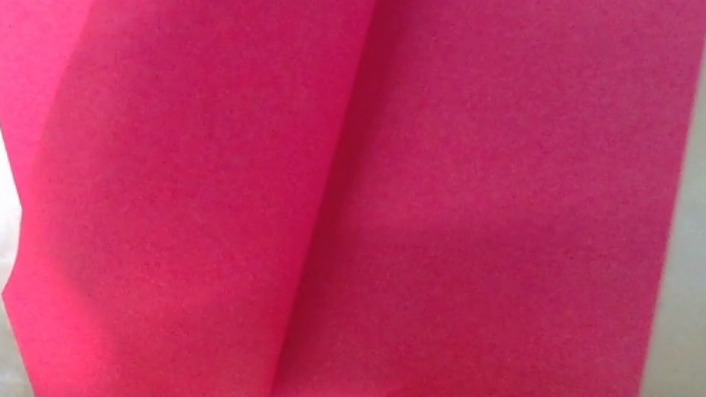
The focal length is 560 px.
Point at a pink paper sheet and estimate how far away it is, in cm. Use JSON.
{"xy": [186, 38], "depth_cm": 6.9}
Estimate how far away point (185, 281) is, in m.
0.08
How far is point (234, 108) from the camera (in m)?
0.07
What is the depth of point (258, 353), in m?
0.08
